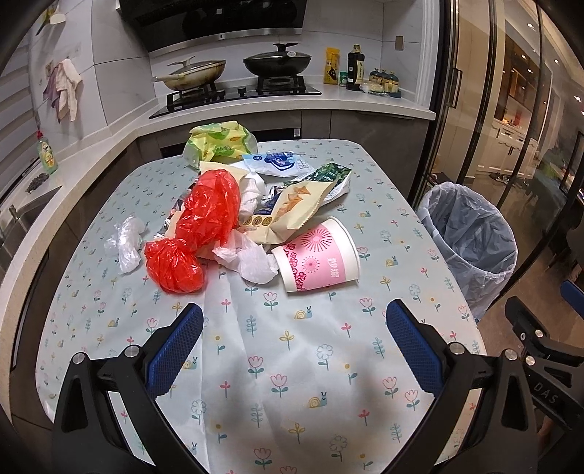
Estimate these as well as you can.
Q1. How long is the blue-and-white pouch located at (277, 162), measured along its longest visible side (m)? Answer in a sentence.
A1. Tip to tip, the blue-and-white pouch located at (277, 162) measures about 0.135m.

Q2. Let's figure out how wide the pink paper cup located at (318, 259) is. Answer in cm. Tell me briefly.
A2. The pink paper cup located at (318, 259) measures 8.6cm across.

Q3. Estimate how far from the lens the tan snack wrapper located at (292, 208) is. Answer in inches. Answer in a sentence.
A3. Measured from the camera, the tan snack wrapper located at (292, 208) is 9.6in away.

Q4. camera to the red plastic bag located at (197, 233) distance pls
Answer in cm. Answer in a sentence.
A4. The depth of the red plastic bag located at (197, 233) is 22.3cm.

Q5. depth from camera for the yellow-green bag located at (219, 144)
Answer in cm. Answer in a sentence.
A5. The yellow-green bag located at (219, 144) has a depth from the camera of 45.1cm.

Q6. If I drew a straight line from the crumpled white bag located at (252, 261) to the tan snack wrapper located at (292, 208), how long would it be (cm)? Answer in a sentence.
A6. Between the crumpled white bag located at (252, 261) and the tan snack wrapper located at (292, 208), the distance is 7.5cm.

